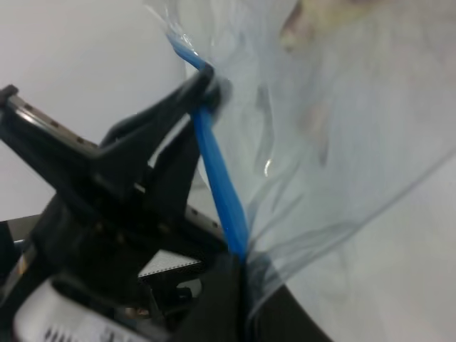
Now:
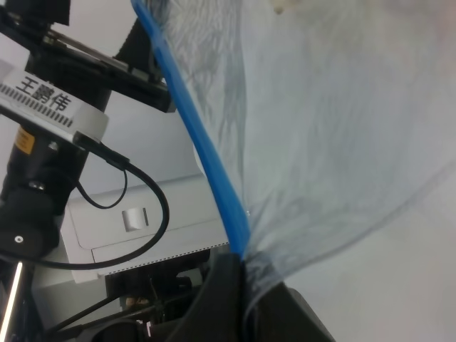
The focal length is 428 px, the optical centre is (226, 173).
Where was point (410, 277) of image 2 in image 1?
[412, 292]
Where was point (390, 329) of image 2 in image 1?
out of view
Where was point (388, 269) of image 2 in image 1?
[391, 283]
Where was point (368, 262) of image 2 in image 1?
[370, 276]
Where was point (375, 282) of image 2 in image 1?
[377, 296]
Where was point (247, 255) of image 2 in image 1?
on the gripper
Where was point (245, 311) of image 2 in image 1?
on the gripper
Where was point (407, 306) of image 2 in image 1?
[409, 320]
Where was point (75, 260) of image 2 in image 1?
hidden
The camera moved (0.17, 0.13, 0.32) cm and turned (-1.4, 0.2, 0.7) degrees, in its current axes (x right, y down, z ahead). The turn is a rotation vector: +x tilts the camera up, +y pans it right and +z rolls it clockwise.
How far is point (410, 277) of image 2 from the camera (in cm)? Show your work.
In image 1: (412, 292)
Lens distortion: small
With the camera's turn undone = (412, 292) rotated by (1.4, -0.2, -0.7) degrees = (410, 278)
Parallax in y = 278 - 277 = 1 px, too small to triangulate
Depth by eye ≈ 24.3 cm
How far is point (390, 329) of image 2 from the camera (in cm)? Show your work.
In image 1: out of view, so can't triangulate
Depth by eye ≈ 27.1 cm
